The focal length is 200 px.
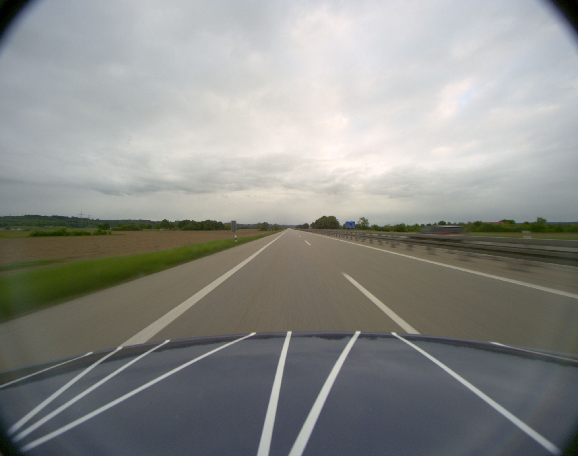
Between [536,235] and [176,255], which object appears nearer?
[176,255]

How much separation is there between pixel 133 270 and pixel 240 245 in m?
13.0

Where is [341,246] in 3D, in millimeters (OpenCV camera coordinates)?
(4151, 1300, 16530)

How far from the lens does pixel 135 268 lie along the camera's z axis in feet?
24.9

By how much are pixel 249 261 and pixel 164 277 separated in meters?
3.95

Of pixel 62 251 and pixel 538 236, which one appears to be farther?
pixel 62 251

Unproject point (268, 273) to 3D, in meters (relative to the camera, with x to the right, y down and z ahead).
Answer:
(-0.82, 1.62, 7.65)

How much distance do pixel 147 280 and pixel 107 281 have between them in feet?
3.76

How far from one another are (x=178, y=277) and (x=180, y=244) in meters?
35.5

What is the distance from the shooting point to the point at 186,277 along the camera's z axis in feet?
24.1

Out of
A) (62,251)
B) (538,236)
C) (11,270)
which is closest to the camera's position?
(11,270)

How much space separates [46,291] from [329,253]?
1097 cm

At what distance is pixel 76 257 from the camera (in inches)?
804

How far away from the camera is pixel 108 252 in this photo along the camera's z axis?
79.9 feet

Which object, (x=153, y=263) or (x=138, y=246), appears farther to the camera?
(x=138, y=246)

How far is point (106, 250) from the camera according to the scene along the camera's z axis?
2705 cm

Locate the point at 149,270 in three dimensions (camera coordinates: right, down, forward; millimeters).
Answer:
(-5486, 1550, 7894)

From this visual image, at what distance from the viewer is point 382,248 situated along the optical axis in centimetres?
1391

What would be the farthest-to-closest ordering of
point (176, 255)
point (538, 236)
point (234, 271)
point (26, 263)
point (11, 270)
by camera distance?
point (538, 236)
point (26, 263)
point (11, 270)
point (176, 255)
point (234, 271)

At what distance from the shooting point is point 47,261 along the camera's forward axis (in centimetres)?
1697

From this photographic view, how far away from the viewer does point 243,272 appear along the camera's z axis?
26.0 ft

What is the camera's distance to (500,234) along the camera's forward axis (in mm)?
12222

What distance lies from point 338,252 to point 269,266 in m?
5.38
